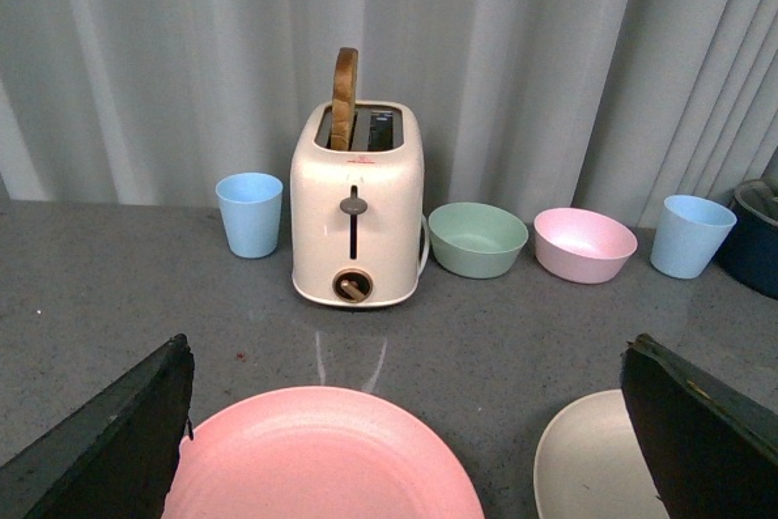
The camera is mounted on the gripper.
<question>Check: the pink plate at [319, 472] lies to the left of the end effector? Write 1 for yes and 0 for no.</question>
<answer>1</answer>
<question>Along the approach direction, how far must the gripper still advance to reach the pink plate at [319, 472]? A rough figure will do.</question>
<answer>18 centimetres</answer>
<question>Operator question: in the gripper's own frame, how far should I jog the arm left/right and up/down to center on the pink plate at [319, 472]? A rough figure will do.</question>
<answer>4 centimetres left / 28 centimetres down</answer>
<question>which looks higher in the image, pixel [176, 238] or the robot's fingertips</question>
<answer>pixel [176, 238]</answer>
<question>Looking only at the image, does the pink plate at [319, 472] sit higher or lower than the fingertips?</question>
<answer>lower</answer>
